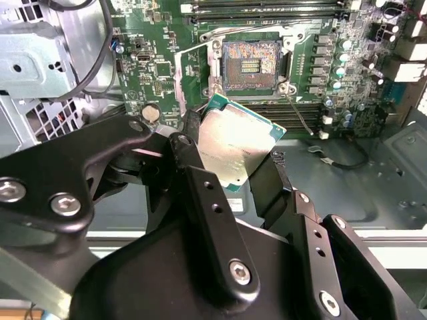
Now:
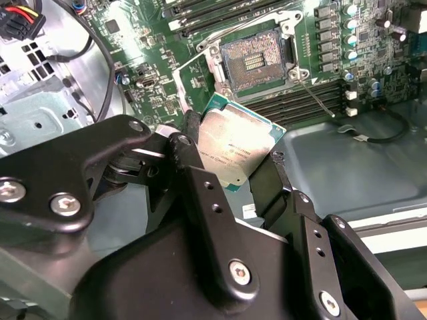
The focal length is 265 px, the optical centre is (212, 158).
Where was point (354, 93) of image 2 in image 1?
[330, 119]
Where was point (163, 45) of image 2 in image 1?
[168, 24]
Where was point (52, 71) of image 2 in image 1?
[40, 15]
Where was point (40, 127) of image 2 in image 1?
[19, 70]
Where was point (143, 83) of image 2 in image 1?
[137, 56]
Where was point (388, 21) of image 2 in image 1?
[373, 64]
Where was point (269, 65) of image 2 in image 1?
[263, 73]
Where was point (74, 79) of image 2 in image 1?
[63, 31]
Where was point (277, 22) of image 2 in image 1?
[280, 35]
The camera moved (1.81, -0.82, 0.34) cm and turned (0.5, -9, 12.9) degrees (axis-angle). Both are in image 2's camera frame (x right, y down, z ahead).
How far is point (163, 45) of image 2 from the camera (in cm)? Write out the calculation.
Match in image 1: (168, 24)
Lens distortion: small
With the camera's turn undone = (168, 24) rotated by (-0.5, 9, -12.9) degrees = (182, 38)
Disparity in x = 182 - 163 = 19 px
Pixels from centre = 182 - 212 = -30 px
Depth = (focal length * move right - pixels from centre * move ahead) / disparity = (265 * 1.81 - (-30) * 0.34) / 19 = (479.65 - (-10.2)) / 19 = 489.85 / 19 = 25.8 cm
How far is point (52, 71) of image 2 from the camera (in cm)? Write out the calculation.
Match in image 1: (40, 15)
Lens distortion: small
With the camera's turn undone = (40, 15) rotated by (-0.5, 9, -12.9) degrees = (71, 64)
Disparity in x = 71 - 52 = 19 px
Pixels from centre = 71 - 212 = -141 px
Depth = (focal length * move right - pixels from centre * move ahead) / disparity = (265 * 1.81 - (-141) * 0.34) / 19 = (479.65 - (-47.94)) / 19 = 527.59 / 19 = 27.8 cm
